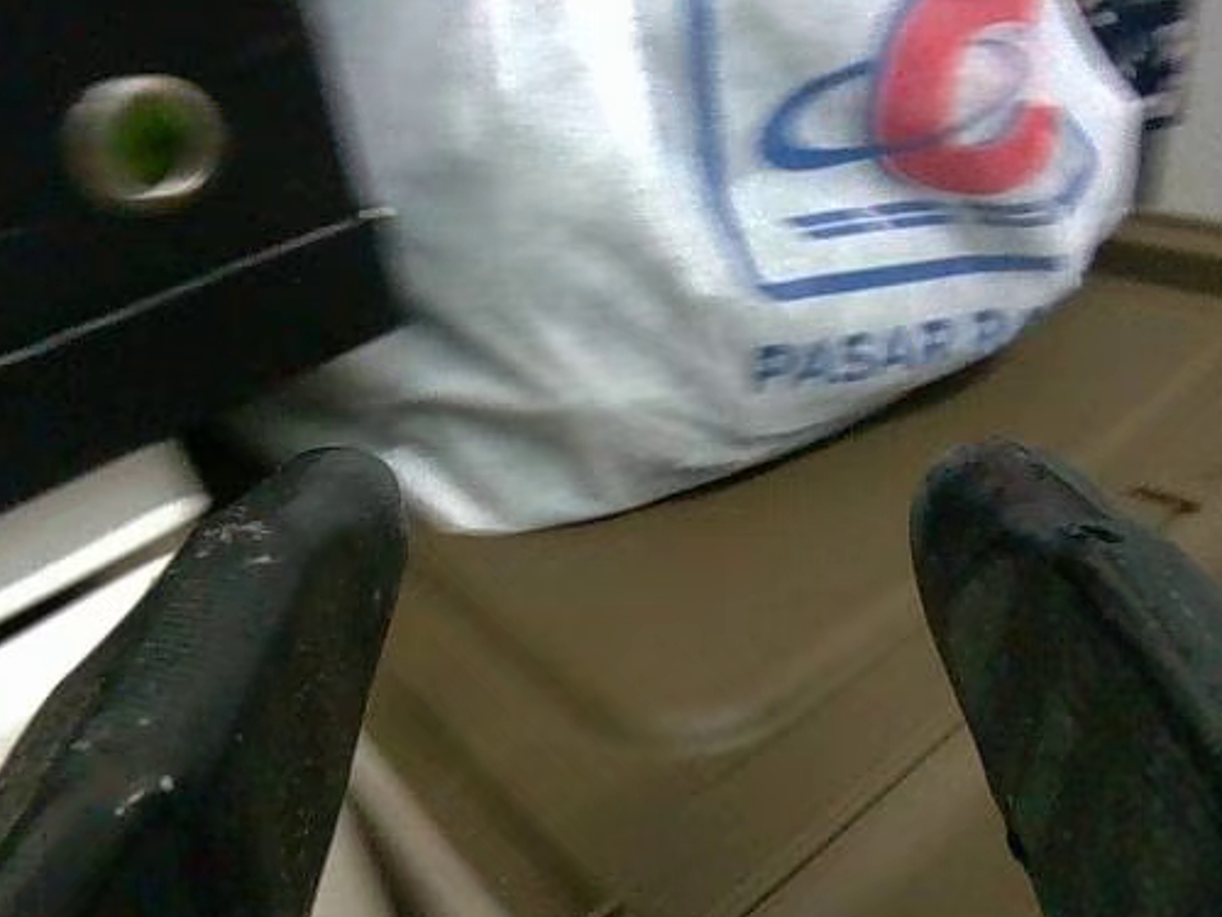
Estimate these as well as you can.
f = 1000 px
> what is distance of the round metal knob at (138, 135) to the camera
19.8 centimetres
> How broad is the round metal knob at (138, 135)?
3.1 centimetres
